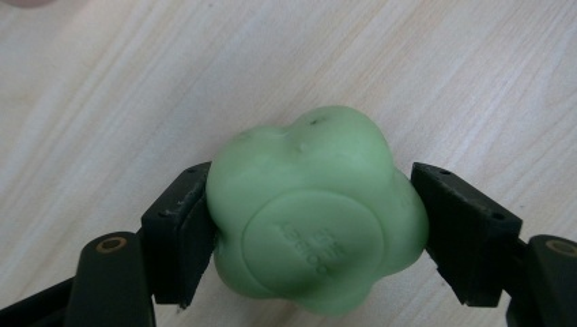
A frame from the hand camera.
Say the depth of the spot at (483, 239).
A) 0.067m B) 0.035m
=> A
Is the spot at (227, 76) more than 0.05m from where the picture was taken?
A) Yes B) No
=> A
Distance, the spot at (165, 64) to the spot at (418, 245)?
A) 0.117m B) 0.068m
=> A
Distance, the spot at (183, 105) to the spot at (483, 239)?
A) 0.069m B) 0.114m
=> B
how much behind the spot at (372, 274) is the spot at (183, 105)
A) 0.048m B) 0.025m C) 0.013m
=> A
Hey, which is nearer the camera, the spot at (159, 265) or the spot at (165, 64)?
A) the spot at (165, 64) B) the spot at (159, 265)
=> B
